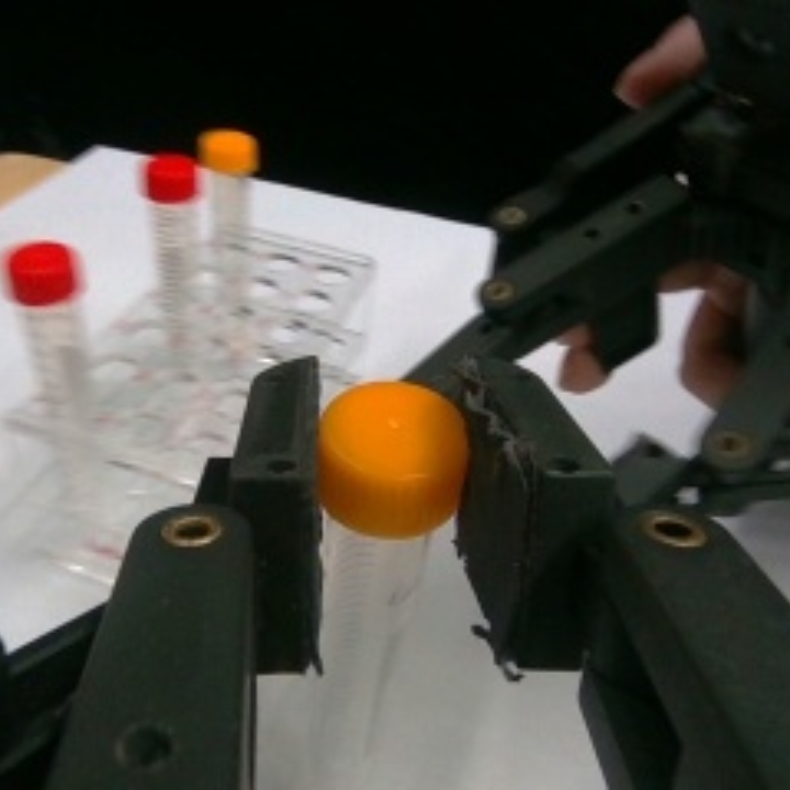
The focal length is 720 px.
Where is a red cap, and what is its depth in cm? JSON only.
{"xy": [44, 284], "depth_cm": 20.0}
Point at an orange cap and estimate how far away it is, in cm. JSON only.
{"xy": [393, 436], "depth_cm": 9.0}
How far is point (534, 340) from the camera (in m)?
0.169
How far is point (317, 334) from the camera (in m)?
0.283
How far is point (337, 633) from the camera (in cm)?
11.6
